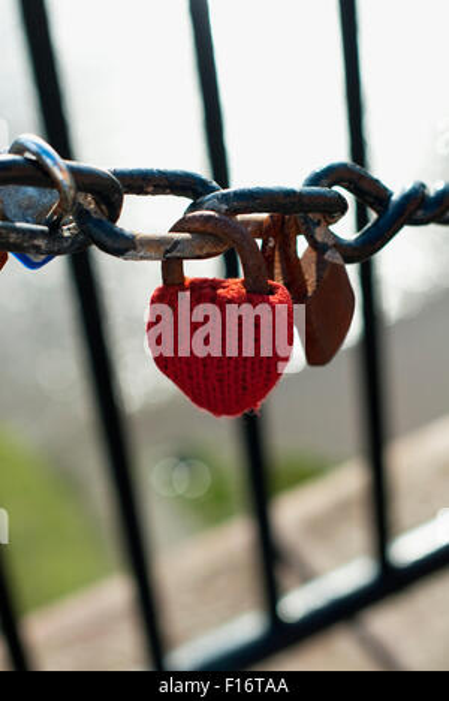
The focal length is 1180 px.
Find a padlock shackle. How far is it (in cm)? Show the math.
Pixel: (231, 238)
Edges: (171, 229), (265, 265)
Apparent size = sqrt((265 - 171)^2 + (265 - 229)^2) = 101 px
True size: about 3.4 cm
Depth = focal length * true size / apparent size = 1180 * 3.4 / 101 = 39.7 cm
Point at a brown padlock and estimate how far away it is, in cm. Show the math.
Pixel: (318, 292)
Edges: (297, 216), (333, 357)
Apparent size = sqrt((333 - 297)^2 + (357 - 216)^2) = 146 px
True size: about 5.5 cm
Depth = focal length * true size / apparent size = 1180 * 5.5 / 146 = 44.5 cm
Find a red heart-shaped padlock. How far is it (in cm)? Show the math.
Pixel: (222, 325)
Edges: (210, 213), (231, 415)
Apparent size = sqrt((231 - 210)^2 + (415 - 213)^2) = 203 px
True size: about 7.0 cm
Depth = focal length * true size / apparent size = 1180 * 7.0 / 203 = 40.7 cm
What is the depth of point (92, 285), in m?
0.629
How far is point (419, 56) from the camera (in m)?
0.626
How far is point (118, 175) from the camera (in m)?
0.392
